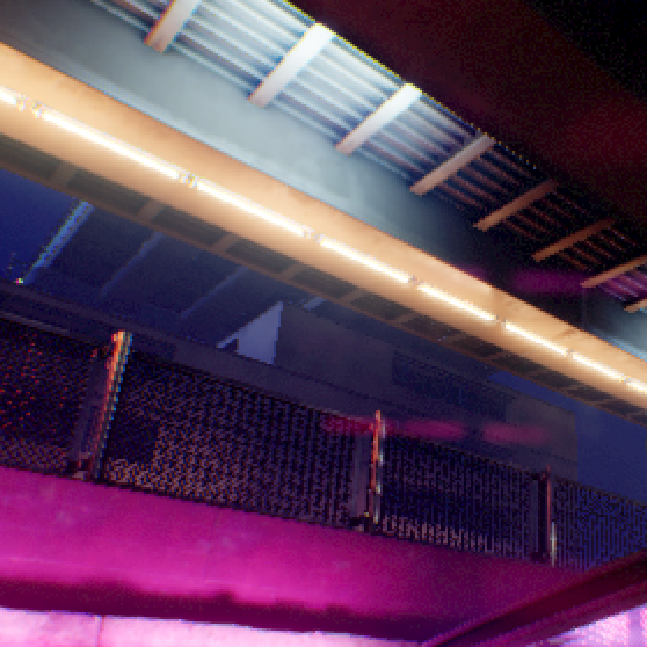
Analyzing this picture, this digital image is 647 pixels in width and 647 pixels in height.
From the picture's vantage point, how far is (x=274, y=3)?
474 inches

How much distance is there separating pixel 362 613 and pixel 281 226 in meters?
9.57

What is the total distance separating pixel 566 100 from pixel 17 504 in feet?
29.1

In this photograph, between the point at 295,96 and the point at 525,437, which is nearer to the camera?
the point at 295,96

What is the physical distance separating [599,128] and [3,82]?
8.84 metres

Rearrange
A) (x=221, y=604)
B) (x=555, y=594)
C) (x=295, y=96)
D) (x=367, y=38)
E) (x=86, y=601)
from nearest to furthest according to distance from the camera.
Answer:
(x=555, y=594), (x=86, y=601), (x=221, y=604), (x=367, y=38), (x=295, y=96)

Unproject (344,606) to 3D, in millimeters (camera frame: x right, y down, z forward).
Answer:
(211, 2345, 6111)

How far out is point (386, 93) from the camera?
1330 centimetres

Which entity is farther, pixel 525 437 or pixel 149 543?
pixel 525 437

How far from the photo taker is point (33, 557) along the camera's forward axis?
5.16 meters

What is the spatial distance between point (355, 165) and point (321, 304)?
4184cm

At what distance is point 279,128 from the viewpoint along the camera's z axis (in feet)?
45.3

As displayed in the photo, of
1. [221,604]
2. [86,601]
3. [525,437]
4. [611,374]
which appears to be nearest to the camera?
[86,601]

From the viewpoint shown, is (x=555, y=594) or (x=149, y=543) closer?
(x=555, y=594)

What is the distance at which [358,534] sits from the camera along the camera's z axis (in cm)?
640

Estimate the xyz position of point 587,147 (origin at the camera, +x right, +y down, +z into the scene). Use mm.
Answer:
(4235, -2804, 11340)

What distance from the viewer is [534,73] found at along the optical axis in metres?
10.2

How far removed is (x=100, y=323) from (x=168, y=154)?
16.2m

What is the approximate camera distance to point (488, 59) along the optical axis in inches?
401

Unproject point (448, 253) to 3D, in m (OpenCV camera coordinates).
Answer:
(2.66, -1.41, 15.14)

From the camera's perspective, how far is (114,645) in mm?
4993

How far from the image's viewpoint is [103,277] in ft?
176

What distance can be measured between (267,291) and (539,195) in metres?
35.9
